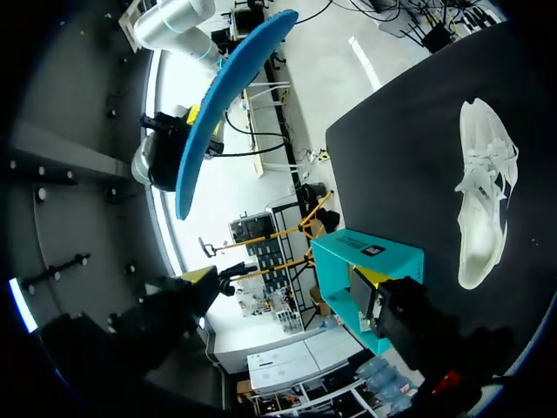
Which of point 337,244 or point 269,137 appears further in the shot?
point 269,137

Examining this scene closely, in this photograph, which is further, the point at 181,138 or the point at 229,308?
the point at 229,308

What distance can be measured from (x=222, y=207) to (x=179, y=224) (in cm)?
86.1

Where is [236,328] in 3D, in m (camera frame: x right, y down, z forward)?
(-1.008, 2.687, 3.225)

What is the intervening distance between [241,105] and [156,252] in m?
3.01

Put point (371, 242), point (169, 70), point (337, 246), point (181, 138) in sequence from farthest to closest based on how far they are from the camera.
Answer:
point (169, 70) > point (337, 246) > point (371, 242) > point (181, 138)

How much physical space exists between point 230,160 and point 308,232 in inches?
70.06

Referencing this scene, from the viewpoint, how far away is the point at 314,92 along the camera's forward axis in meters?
1.97

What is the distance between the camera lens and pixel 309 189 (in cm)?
239.0

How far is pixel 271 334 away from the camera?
9.670ft

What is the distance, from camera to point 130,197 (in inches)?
95.23

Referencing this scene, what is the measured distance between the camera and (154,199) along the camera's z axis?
247.1 cm

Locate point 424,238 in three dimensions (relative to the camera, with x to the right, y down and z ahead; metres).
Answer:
(0.340, 0.080, 0.339)

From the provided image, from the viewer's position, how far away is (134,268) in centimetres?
232.7

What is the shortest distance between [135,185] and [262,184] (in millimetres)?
2351

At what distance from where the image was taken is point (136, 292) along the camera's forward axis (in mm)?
2165

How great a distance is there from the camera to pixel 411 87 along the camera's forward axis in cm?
25.8

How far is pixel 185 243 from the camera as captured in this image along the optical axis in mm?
2913

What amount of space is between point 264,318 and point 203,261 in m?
1.74

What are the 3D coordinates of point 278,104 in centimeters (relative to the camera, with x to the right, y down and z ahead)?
(-7.4, -194.6, 316.8)

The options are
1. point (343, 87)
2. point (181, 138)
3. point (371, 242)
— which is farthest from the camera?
point (343, 87)

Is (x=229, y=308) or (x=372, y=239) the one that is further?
(x=229, y=308)

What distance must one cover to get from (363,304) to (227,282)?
260.9cm
